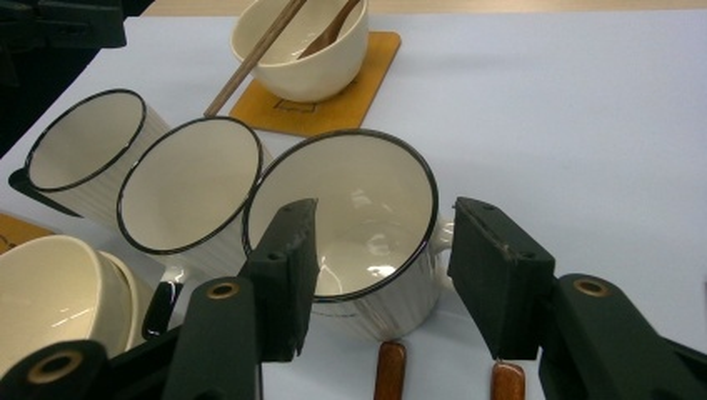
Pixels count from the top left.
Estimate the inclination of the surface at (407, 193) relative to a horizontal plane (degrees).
86

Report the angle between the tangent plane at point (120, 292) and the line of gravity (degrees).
7

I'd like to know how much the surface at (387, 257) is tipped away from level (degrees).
10

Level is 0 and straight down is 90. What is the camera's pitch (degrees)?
56

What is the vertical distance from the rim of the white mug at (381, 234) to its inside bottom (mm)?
91

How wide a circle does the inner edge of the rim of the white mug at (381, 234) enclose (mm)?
83

